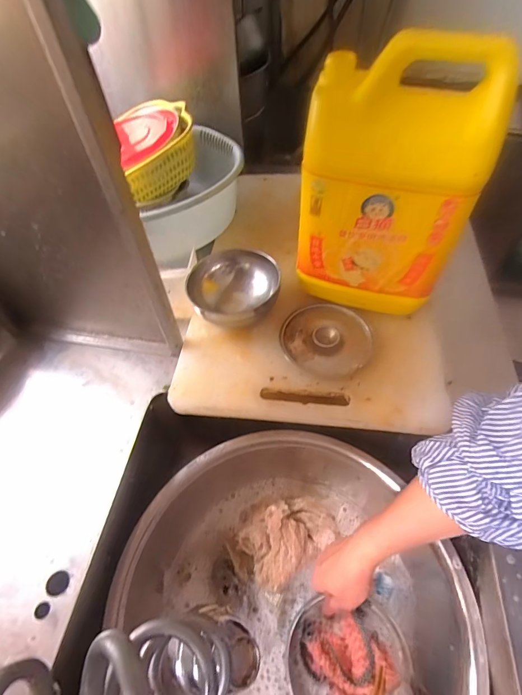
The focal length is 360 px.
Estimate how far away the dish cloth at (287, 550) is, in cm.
51.0
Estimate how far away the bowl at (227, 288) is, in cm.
49.7
